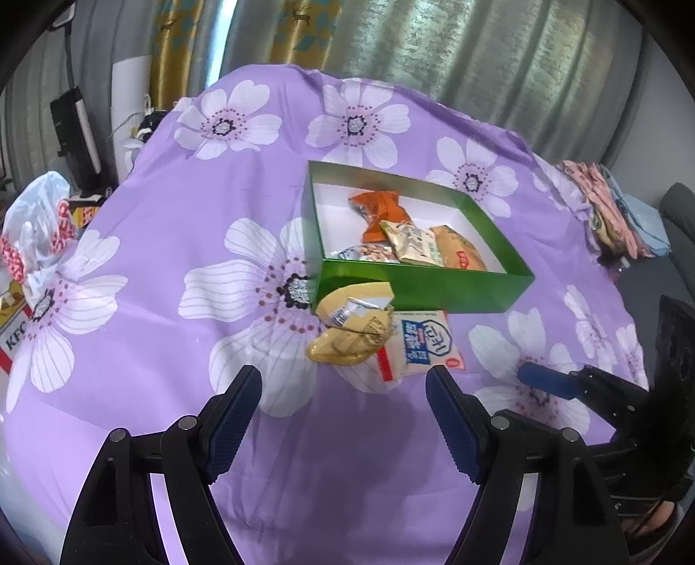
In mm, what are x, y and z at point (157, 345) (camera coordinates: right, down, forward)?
(-154, 40, 179)

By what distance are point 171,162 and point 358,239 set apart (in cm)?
35.9

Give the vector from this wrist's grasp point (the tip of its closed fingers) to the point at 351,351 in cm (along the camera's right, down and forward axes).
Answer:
(0.5, 0.7, 7.3)

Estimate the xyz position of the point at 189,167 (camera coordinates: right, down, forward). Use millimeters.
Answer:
(-264, -220, 360)

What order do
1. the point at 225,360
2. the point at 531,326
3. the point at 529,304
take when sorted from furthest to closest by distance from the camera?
the point at 529,304 → the point at 531,326 → the point at 225,360

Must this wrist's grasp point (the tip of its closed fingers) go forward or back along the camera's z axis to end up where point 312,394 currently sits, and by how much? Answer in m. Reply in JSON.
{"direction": "forward", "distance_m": 0.065}

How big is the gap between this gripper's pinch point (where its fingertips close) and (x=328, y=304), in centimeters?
8.7

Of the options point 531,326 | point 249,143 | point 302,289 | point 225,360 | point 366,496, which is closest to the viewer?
point 366,496

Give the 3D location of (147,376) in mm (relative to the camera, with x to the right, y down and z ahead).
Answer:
(-153, 62, 159)

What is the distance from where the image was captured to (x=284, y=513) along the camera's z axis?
12.7 centimetres

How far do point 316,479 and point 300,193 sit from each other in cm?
36.7

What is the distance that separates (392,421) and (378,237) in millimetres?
221

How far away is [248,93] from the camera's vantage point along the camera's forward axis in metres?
0.431

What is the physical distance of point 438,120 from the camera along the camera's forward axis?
0.482 metres

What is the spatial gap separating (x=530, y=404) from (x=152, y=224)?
0.493 metres

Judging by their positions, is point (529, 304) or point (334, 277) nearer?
point (334, 277)

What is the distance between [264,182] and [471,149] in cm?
47.5

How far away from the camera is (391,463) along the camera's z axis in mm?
169

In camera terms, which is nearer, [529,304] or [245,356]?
[245,356]

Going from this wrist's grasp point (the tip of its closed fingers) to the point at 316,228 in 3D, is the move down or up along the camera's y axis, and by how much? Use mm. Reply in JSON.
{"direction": "up", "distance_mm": 93}

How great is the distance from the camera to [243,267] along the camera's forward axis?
25.6 centimetres

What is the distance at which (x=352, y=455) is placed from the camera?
0.168m

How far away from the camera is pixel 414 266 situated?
8.60 inches

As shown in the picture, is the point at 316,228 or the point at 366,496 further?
the point at 316,228

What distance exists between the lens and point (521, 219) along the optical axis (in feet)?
1.746

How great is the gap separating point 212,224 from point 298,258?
0.117 meters

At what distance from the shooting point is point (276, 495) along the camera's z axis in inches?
5.30
